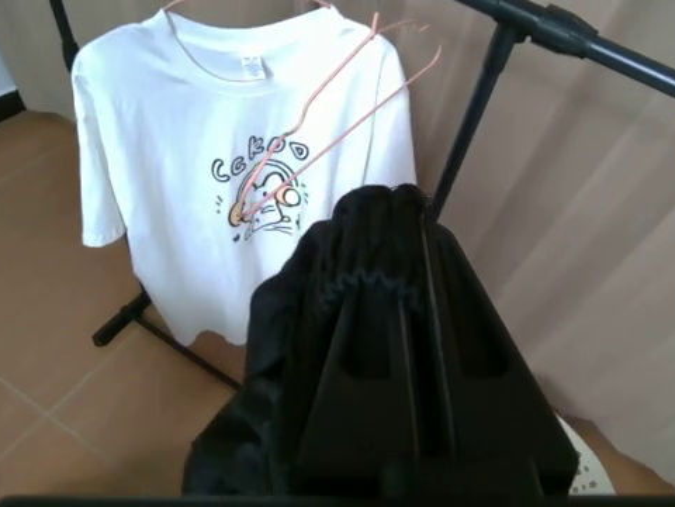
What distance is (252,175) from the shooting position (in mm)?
779

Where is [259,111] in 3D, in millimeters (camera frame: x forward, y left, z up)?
(687, 111, 207)

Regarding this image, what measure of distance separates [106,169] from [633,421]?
4.668 feet

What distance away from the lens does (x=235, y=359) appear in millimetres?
1437

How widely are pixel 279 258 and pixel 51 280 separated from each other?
97.4cm

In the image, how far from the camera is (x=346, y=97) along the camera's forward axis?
27.27 inches

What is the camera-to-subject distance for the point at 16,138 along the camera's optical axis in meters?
1.915

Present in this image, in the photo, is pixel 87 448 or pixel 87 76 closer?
pixel 87 76

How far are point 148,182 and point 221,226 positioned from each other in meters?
0.143

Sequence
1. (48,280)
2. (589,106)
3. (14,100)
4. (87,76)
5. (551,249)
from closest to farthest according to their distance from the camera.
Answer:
(87,76), (589,106), (551,249), (48,280), (14,100)

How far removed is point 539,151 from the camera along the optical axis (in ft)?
3.056

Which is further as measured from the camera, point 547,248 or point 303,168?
point 547,248

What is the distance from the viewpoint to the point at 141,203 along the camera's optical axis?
74.2 centimetres

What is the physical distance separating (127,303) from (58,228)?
415 millimetres

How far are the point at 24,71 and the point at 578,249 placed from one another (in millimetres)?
2057

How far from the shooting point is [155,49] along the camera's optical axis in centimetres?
58.1

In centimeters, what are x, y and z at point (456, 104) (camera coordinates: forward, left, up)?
(95.3, -25.3, 31.2)

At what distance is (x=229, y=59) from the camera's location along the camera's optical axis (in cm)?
61.6

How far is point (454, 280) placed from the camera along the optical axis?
0.099 metres

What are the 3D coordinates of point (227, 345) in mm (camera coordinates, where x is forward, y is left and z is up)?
(1467, 336, -287)

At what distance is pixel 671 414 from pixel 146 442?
1.387 metres

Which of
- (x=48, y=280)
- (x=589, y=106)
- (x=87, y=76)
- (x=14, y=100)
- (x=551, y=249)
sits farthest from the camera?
(x=14, y=100)
